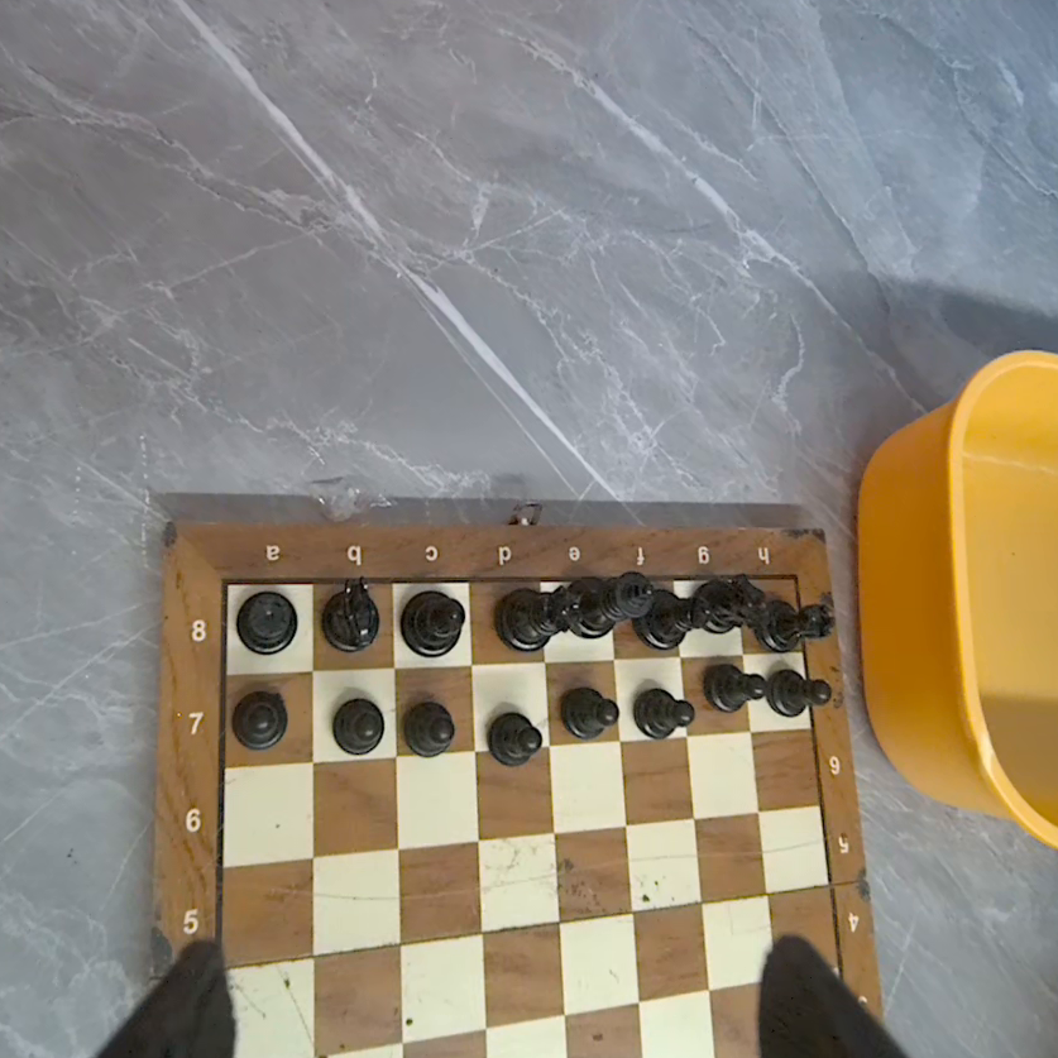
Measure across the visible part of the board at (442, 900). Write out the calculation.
Physical size: about 23.8 cm
Endpoints: (157, 900), (869, 900)
Size in the image = 869 - 157 = 712 px
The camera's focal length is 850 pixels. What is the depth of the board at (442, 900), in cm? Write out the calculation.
Depth = focal length * physical size / size in the image = 850 * 23.8 / 712 = 28.4 cm
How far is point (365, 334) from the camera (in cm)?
30.9
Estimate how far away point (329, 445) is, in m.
0.296
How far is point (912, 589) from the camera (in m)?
0.306
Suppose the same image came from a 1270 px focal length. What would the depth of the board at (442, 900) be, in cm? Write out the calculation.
Depth = focal length * physical size / size in the image = 1270 * 23.8 / 712 = 42.5 cm
